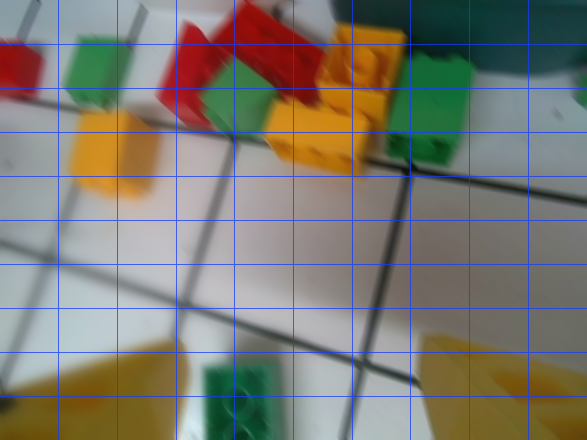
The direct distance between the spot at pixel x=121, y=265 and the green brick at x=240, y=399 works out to 107 mm.
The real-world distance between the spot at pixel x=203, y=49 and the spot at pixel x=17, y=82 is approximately 149 mm.
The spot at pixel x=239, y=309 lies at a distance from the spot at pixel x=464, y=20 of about 166 mm.
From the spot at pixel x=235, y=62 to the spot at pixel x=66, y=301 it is 171 mm.
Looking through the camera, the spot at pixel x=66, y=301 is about 217 mm away.
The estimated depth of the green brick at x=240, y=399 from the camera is 165 mm.
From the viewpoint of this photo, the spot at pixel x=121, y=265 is 213 mm away.
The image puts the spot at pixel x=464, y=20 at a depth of 143 mm.
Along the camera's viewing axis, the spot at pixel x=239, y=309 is 192 mm out.
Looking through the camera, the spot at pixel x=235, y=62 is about 186 mm away.
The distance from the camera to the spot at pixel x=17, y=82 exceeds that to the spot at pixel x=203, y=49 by 52 mm.
